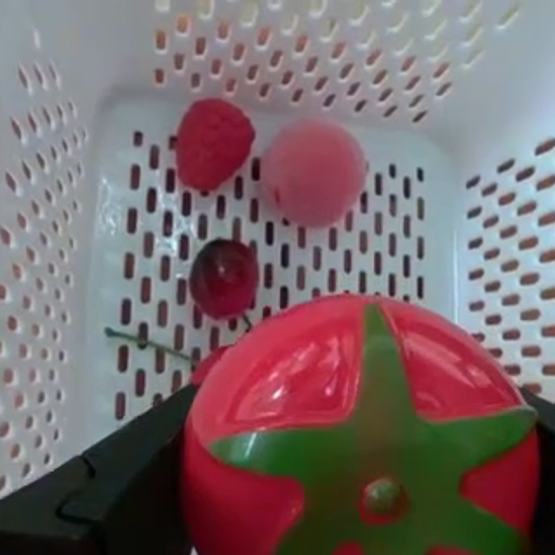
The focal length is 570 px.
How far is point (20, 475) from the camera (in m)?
0.125
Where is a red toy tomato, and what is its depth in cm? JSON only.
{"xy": [361, 460], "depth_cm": 7.4}
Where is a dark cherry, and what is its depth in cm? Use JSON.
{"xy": [225, 275], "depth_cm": 17.4}
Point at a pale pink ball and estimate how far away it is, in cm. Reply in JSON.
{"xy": [314, 169], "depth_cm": 17.3}
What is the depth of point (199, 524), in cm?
7.9
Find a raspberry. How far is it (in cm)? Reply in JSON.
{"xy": [213, 141], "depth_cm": 17.3}
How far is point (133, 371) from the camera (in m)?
0.174
